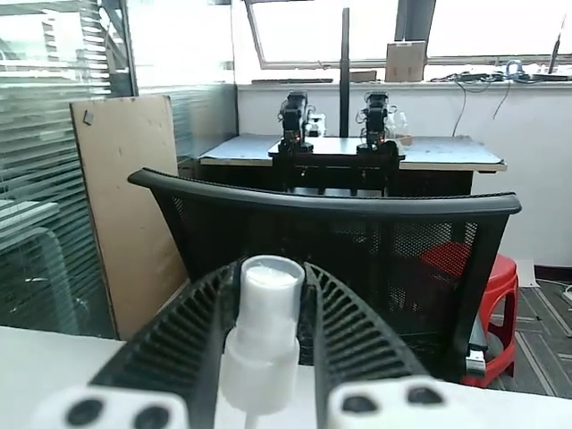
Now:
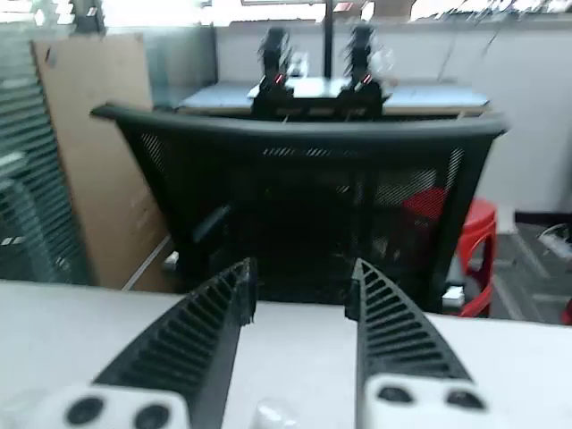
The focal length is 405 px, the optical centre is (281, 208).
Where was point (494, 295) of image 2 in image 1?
[518, 353]
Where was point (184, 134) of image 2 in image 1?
[211, 198]
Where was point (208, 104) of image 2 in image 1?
[230, 156]
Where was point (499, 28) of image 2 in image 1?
[509, 89]
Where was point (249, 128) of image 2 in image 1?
[272, 194]
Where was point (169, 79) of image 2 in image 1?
[193, 132]
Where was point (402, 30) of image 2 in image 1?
[415, 91]
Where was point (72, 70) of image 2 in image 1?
[106, 128]
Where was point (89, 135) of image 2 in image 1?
[117, 188]
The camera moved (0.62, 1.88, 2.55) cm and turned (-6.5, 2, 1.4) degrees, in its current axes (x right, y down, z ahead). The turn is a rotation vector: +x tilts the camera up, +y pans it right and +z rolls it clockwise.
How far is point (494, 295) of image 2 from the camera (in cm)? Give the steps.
Match in image 1: (518, 353)
Lens distortion: small
Without the rotation = (518, 353) rotated by (6.5, -2, -1.4) degrees = (495, 295)
Disparity in x = 495 − 494 = 1 px, too small to triangulate
Depth ≈ 162.6 cm
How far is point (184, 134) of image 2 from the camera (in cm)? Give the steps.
Match in image 1: (211, 198)
Lens distortion: small
Without the rotation = (211, 198) rotated by (6.5, -2, -1.4) degrees = (195, 153)
Disparity in y = 153 − 134 = 19 px
Pixels from centre = 153 − 208 = -55 px
Depth = (focal length × move down − pixels from centre × move ahead) / disparity = (405 × 1.88 − (-55) × 2.55) / 19 = (761.4 − (-140.25)) / 19 = 901.65 / 19 = 47.5 cm
